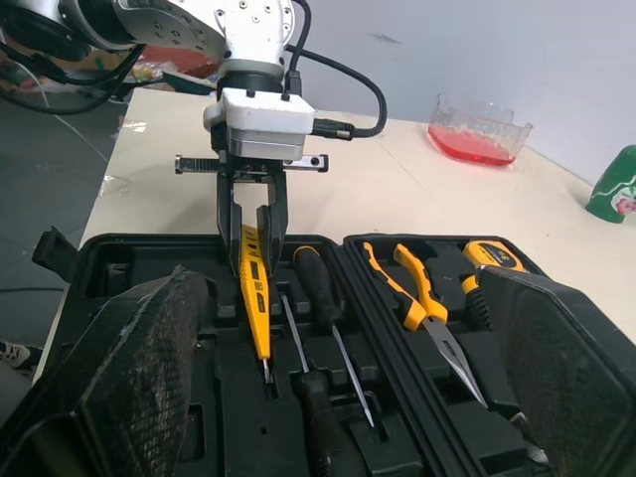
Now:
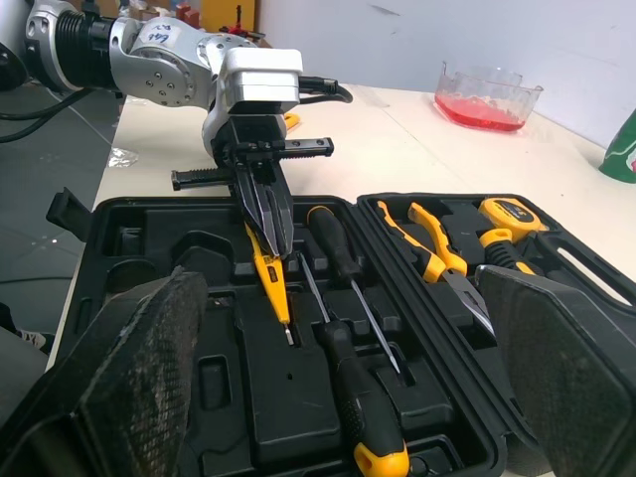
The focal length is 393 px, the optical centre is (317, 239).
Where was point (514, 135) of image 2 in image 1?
[504, 170]
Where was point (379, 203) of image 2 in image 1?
[364, 244]
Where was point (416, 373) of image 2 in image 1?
[390, 427]
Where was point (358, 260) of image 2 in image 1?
[340, 304]
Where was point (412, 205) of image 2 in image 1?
[398, 246]
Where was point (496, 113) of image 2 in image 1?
[487, 148]
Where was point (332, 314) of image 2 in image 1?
[311, 363]
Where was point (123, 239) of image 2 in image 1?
[109, 276]
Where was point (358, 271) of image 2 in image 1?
[339, 317]
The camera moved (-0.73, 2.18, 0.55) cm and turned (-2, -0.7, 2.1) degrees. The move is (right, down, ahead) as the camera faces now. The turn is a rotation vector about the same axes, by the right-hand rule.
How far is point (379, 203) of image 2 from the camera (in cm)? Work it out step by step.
In image 1: (364, 244)
Lens distortion: small
With the camera's turn undone = (364, 244) rotated by (2, 0.7, -2.1) degrees = (369, 228)
Shift in y = 228 - 203 = 25 px
Pixels from centre = 228 - 239 = -11 px
Depth = (focal length · move down - pixels from centre · move ahead) / shift = (393 · 2.18 - (-11) · 0.55) / 25 = (856.74 - (-6.05)) / 25 = 862.79 / 25 = 34.5 cm
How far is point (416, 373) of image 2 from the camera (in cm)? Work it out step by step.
In image 1: (390, 427)
Lens distortion: small
With the camera's turn undone = (390, 427) rotated by (2, 0.7, -2.1) degrees = (400, 408)
Shift in y = 408 - 373 = 35 px
Pixels from centre = 408 - 239 = 169 px
Depth = (focal length · move down - pixels from centre · move ahead) / shift = (393 · 2.18 - 169 · 0.55) / 35 = (856.74 - 92.95) / 35 = 763.79 / 35 = 21.8 cm
